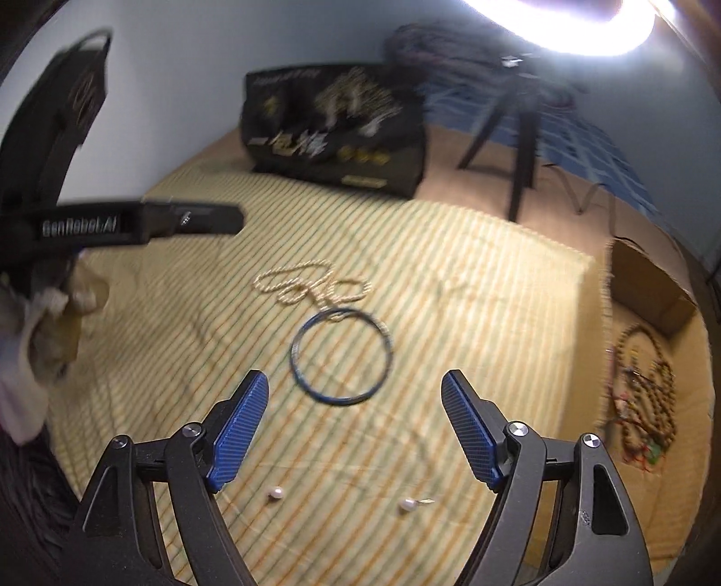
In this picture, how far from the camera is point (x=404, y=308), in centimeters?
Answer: 20.8 centimeters
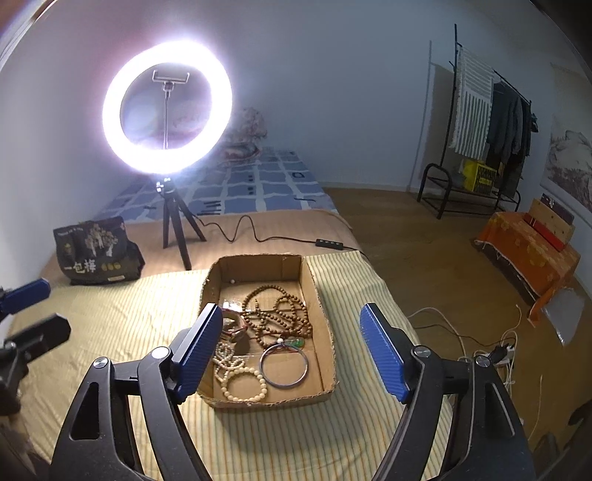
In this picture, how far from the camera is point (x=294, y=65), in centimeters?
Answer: 123.8 centimeters
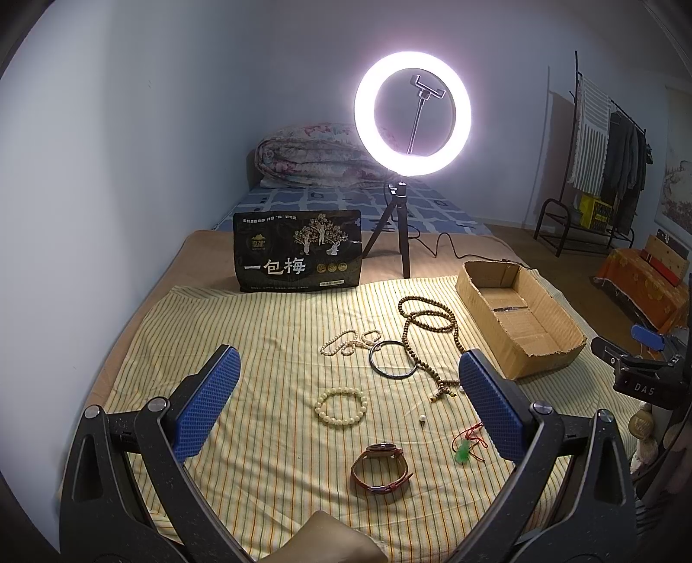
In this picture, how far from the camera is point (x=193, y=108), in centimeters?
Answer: 54.9 centimeters
